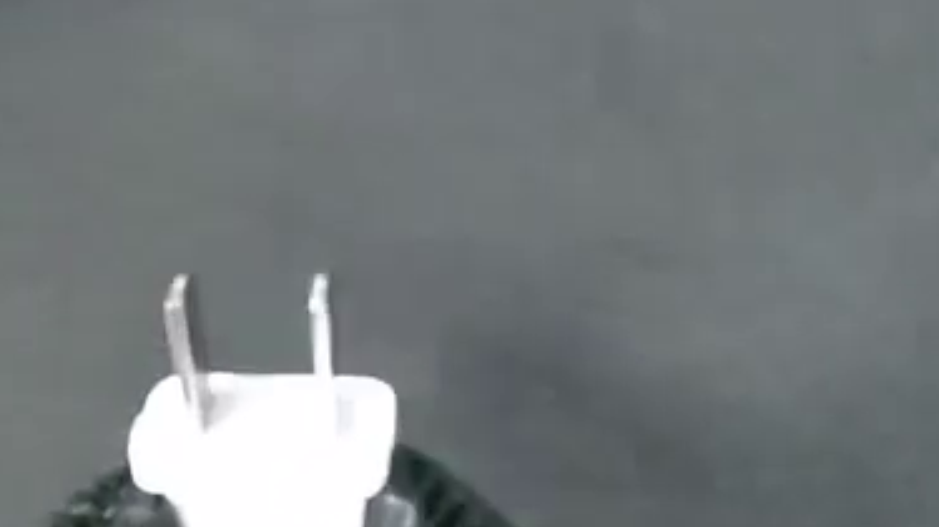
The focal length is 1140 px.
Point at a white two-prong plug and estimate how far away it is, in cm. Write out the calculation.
Position in the image: (267, 465)
Opposite edges: (130, 446), (366, 507)
Apparent size = √((366 - 130)² + (507 - 446)²) = 244 px
Actual size ≈ 2.7 cm
Distance = focal length × actual size / apparent size = 1140 × 2.7 / 244 = 12.6 cm
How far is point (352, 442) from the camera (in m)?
0.120
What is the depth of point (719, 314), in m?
0.147
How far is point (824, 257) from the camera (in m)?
0.141
